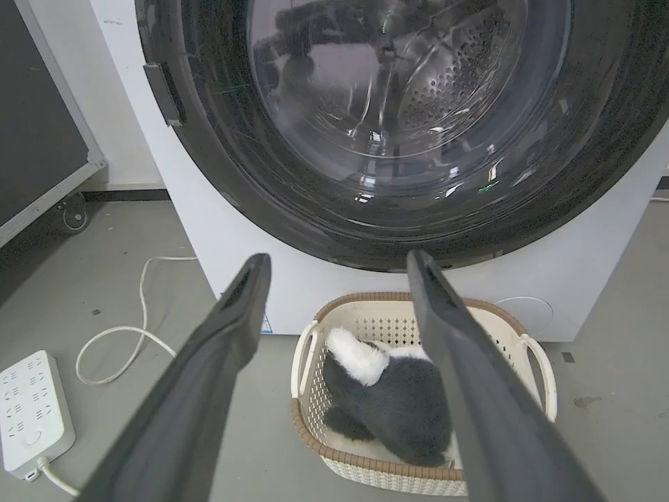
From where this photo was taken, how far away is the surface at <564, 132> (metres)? 0.309 m
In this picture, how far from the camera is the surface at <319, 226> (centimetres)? 40.5 cm
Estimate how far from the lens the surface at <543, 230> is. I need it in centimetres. 36.0 cm
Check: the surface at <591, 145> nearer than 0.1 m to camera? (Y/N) N
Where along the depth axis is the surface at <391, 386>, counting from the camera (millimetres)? 440 mm
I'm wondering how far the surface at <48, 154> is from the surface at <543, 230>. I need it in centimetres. 116.5 cm
